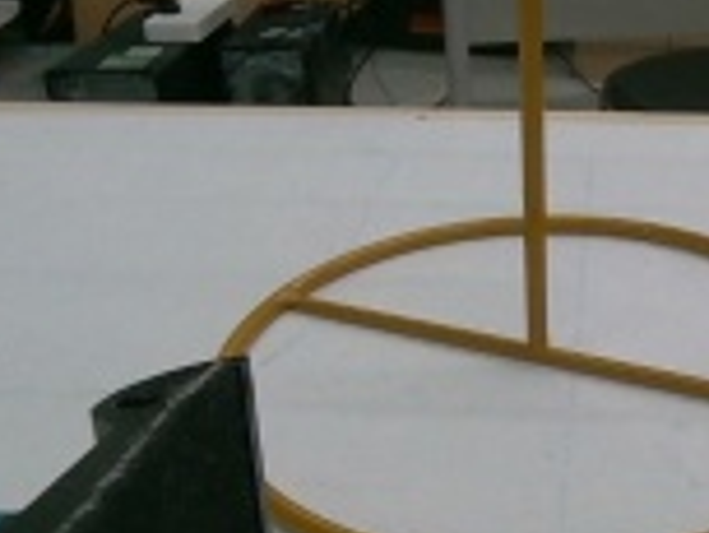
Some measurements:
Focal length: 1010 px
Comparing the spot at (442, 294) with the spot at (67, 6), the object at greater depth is the spot at (67, 6).
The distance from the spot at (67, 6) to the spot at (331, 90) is 1521 millimetres.
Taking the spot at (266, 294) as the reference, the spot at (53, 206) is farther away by 73 millimetres.
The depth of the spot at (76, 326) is 291 millimetres.
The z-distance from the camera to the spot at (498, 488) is 207 millimetres.
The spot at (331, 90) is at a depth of 1900 millimetres.
